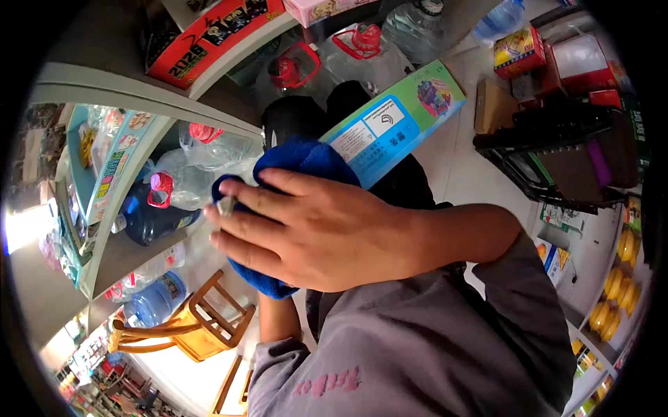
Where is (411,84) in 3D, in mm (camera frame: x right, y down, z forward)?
(88, -147, 195)

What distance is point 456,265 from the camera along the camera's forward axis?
34.0cm

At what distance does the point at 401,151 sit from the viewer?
207 millimetres

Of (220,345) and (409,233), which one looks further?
(220,345)

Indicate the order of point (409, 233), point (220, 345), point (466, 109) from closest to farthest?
point (409, 233) → point (220, 345) → point (466, 109)

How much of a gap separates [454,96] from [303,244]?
0.815 ft

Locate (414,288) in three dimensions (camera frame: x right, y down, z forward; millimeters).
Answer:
(129, 116, 309)

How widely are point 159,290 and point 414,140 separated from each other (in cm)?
132.2

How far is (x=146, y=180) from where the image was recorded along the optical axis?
18.96 inches

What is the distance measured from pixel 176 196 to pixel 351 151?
623 millimetres

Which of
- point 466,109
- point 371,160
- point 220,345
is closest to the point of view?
point 371,160

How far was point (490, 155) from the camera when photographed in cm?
81.4

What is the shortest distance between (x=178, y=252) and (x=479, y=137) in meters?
1.623

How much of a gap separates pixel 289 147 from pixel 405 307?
234 millimetres

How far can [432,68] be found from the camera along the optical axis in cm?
19.6

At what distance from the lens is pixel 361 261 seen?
0.161 meters

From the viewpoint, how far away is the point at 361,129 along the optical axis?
196 millimetres

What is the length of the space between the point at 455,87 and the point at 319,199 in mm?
231

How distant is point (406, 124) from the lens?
0.202 meters

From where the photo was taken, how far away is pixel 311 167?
0.174m

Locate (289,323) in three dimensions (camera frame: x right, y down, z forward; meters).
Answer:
(-0.085, 0.212, 0.373)

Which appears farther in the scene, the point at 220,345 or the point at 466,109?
the point at 466,109

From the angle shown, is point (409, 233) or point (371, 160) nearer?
point (409, 233)
